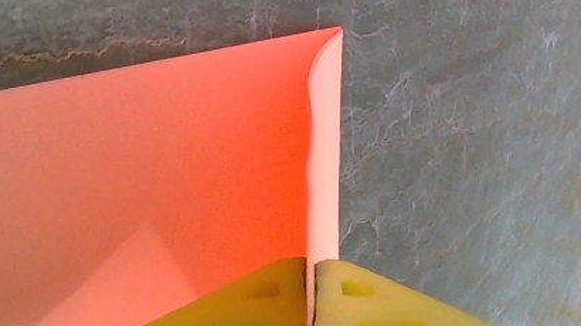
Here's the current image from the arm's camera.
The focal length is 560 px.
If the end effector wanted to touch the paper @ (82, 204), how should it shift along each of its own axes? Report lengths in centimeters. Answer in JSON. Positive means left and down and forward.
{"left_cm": 3.9, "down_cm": -1.4, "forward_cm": 0.3}
